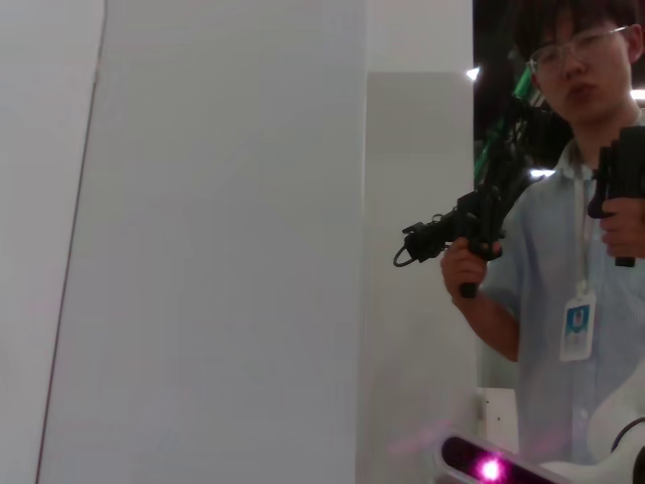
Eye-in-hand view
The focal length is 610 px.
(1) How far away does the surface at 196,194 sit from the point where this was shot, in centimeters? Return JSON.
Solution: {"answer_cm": 85.7}
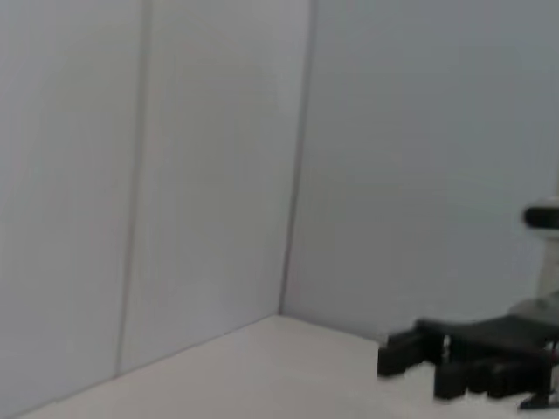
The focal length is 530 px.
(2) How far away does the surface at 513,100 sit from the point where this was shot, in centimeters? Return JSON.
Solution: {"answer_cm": 78.9}
